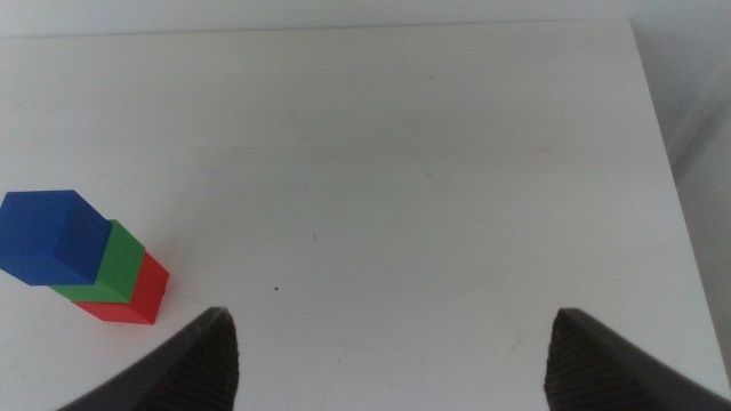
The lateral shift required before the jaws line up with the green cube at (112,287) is 20 cm left.
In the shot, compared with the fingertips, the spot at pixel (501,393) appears lower.
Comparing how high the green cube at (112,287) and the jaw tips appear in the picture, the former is higher.
